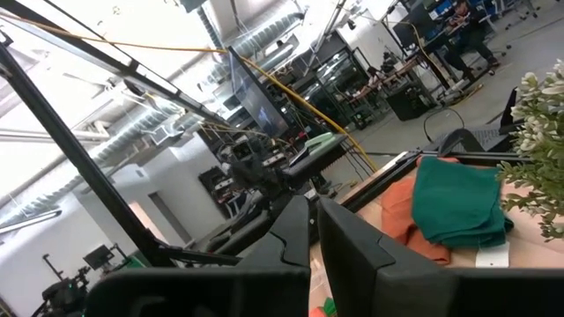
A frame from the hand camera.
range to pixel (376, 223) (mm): 638
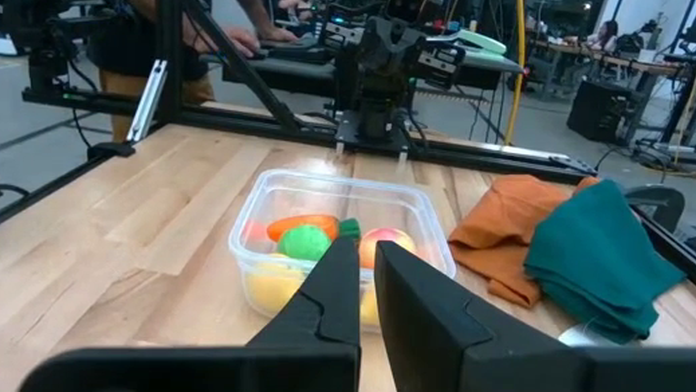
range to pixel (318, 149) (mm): 734
